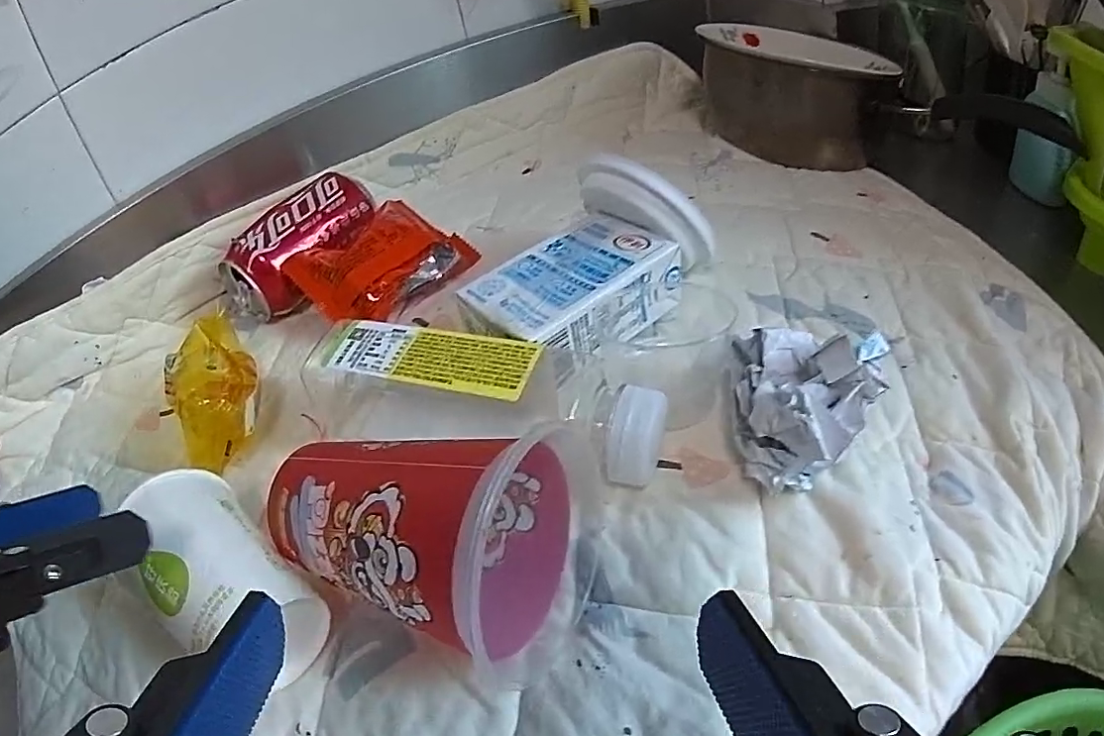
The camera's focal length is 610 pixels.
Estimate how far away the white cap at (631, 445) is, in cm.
24.4
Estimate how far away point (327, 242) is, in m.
0.388
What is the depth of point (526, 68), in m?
0.481
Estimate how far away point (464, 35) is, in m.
0.456
